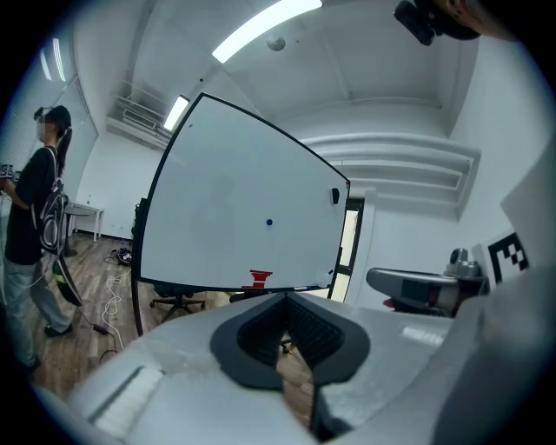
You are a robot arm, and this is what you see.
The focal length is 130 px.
lens-to-spot at pixel (201, 190) distance: 498mm
closest between the spot at pixel (356, 130) and the spot at pixel (297, 168): the spot at pixel (297, 168)
the spot at pixel (205, 282) depth (from camera): 515mm
the spot at pixel (340, 247) depth from viewpoint: 978mm
lens-to-spot at pixel (330, 160) distance: 1260mm
distance from camera to the spot at pixel (287, 126): 1952mm
